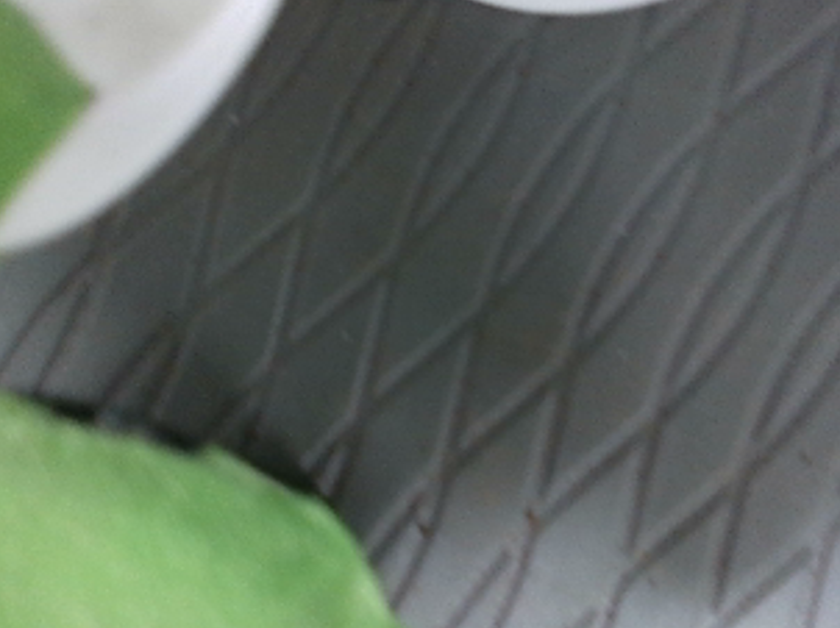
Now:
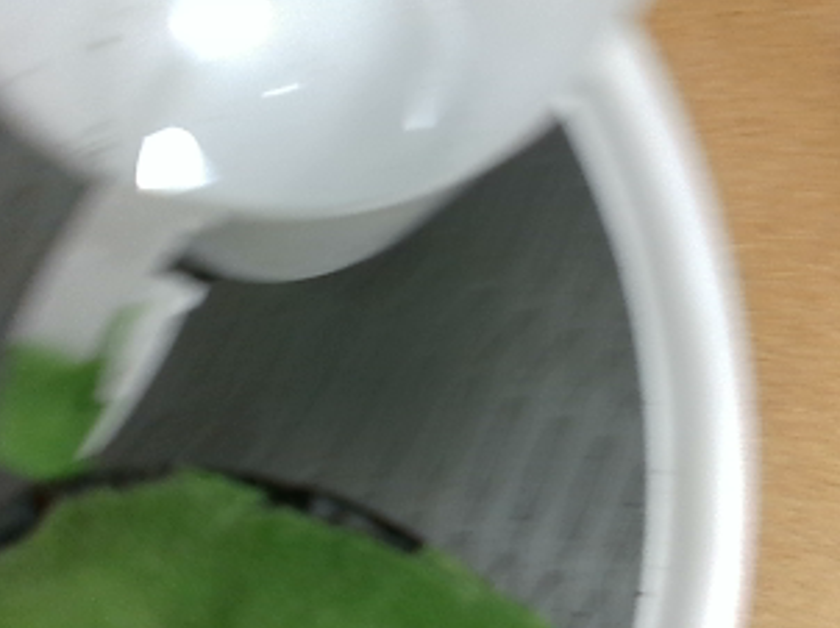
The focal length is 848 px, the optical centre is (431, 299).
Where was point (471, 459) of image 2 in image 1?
[831, 415]
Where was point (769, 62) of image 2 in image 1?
out of view
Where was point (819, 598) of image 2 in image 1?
out of view
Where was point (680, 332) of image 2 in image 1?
out of view
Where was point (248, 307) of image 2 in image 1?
[467, 58]
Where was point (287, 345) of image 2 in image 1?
[525, 143]
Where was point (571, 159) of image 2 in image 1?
out of view
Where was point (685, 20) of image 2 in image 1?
out of view
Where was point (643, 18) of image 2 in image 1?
out of view
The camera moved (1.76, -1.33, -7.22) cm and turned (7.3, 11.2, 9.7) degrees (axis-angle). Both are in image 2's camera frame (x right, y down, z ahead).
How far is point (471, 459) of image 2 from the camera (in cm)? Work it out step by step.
In image 1: (831, 415)
Lens distortion: small
With the camera's turn undone = (831, 415) rotated by (-7.3, -11.2, -9.7) degrees = (671, 462)
Disparity in x = 671 − 471 = 200 px
Pixels from centre = 671 − 431 = 240 px
Depth = (focal length × move right − pixels from centre × move ahead) ÷ disparity = (848 × 1.76 − 240 × (-7.22)) ÷ 200 = (1492.48 − (-1732.8)) ÷ 200 = 3225.28 ÷ 200 = 16.1 cm
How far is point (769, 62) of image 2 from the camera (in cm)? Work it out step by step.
In image 1: out of view, so can't triangulate
Depth ≈ 39.4 cm
